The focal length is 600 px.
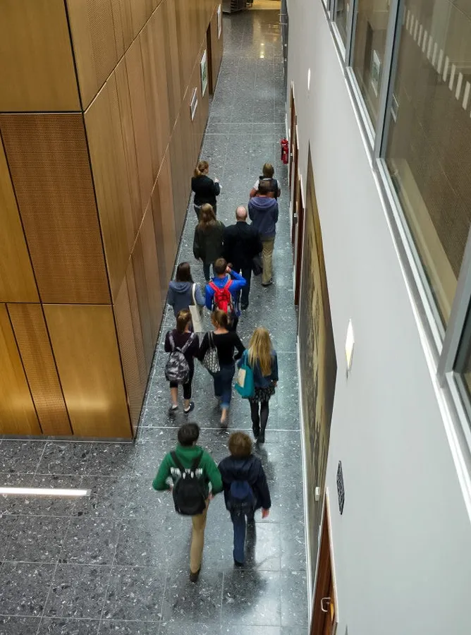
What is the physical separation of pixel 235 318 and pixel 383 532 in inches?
203

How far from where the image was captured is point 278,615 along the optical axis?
17.6ft

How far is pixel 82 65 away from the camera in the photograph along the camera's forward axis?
489cm

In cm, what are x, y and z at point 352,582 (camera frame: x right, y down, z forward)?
(62, 140, 317)

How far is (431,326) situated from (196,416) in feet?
18.6

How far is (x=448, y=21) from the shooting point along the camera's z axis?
2.14 metres

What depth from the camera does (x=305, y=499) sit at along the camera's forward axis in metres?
6.20

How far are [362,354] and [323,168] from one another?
8.04 ft

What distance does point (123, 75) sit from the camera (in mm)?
6258

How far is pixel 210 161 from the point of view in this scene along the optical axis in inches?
525

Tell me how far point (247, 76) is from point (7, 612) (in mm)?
16523

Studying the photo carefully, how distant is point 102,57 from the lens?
5.44m

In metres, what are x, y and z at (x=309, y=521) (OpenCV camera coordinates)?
(0.71, 1.96, 5.76)

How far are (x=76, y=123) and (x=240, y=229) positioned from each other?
350cm

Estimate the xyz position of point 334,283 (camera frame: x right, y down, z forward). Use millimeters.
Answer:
(677, -229, 4102)

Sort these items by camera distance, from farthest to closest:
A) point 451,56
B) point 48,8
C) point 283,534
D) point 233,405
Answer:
point 233,405 → point 283,534 → point 48,8 → point 451,56

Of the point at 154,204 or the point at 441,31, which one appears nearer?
the point at 441,31

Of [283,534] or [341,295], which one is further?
[283,534]

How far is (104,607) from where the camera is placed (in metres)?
5.47

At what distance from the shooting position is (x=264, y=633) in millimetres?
5238

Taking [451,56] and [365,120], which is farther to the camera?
[365,120]

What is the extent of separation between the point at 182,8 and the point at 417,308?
10356mm

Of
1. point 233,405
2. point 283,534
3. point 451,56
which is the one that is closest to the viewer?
point 451,56
